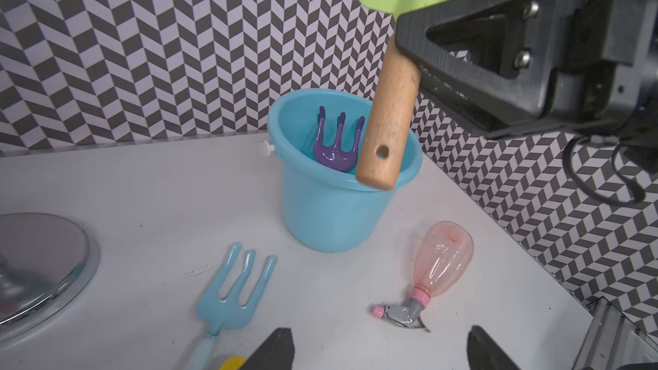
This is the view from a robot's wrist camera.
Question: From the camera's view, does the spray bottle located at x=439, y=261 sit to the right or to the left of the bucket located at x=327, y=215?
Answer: right

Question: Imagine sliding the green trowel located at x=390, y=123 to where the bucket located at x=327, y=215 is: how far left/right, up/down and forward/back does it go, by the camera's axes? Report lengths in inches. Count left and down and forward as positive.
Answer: 2.5, 2.7, 8.5

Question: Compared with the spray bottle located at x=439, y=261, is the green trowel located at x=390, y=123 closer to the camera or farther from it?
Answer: closer

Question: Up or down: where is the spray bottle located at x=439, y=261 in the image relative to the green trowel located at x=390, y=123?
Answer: down

